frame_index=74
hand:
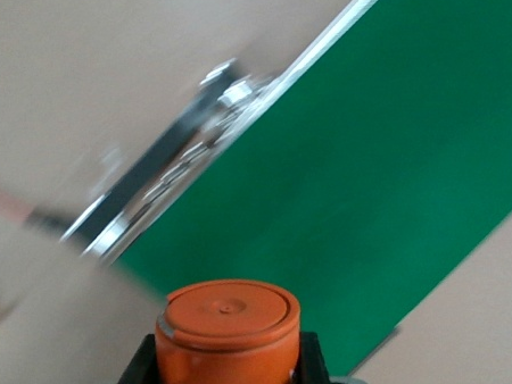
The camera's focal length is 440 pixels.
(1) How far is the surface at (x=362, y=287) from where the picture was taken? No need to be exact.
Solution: 25 centimeters.
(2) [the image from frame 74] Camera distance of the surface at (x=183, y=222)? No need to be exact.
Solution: 23 centimeters.
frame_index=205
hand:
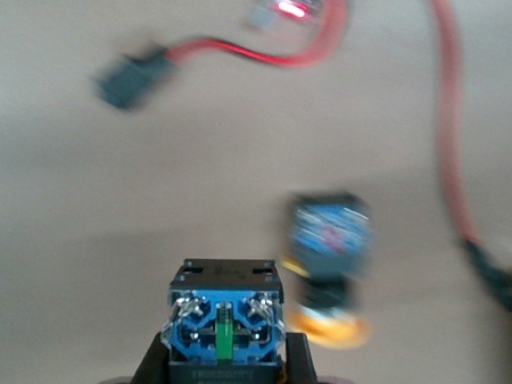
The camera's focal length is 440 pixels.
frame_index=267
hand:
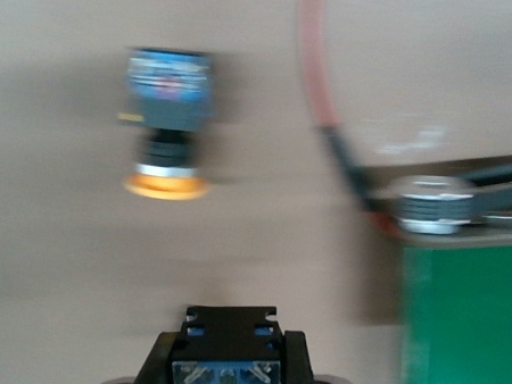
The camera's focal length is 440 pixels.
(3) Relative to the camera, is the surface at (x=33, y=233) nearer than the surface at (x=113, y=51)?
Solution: Nope.
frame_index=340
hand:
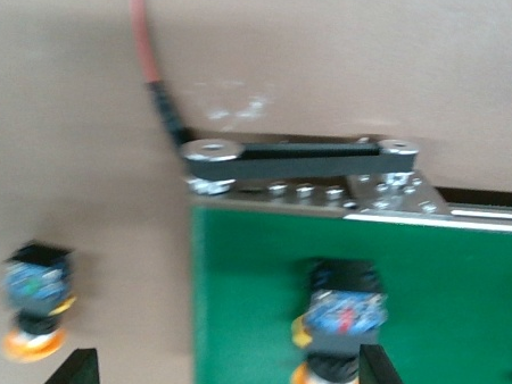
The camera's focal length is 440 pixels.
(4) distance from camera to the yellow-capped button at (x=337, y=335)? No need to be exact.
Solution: 22 centimeters.
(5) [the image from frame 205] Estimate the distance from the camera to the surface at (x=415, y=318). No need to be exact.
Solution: 27 centimeters.
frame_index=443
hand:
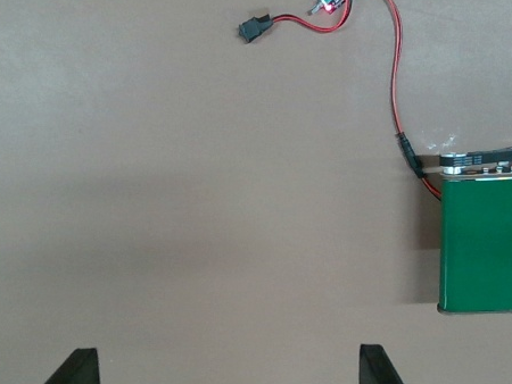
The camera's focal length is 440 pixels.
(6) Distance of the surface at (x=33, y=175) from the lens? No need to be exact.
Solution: 55 centimeters.
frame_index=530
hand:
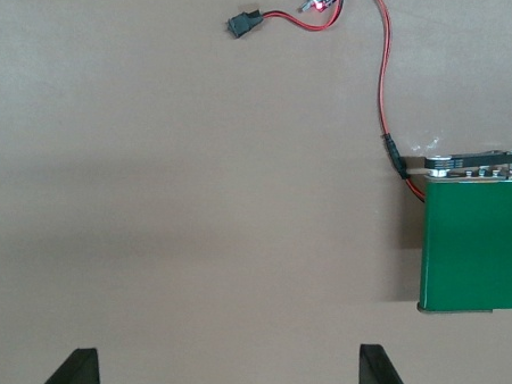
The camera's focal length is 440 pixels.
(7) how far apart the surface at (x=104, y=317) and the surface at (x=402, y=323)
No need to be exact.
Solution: 39 centimeters.
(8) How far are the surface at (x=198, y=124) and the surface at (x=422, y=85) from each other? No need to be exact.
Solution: 27 centimeters.
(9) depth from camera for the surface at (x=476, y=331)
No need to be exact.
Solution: 58 centimeters.
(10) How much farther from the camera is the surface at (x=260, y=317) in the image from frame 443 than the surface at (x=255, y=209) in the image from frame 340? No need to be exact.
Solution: 35 centimeters.
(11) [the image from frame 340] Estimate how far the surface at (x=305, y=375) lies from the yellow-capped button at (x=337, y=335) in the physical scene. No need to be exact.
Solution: 3 centimeters.
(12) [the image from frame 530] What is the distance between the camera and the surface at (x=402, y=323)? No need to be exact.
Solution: 58 centimeters.
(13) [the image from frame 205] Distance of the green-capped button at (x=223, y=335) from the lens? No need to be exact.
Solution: 13 centimeters.
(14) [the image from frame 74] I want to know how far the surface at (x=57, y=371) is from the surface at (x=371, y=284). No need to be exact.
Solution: 23 centimeters.
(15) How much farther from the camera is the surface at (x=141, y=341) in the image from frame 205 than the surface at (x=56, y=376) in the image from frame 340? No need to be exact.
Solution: 14 centimeters.
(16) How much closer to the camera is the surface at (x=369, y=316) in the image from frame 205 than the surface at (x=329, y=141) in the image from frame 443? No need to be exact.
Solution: 25 centimeters.
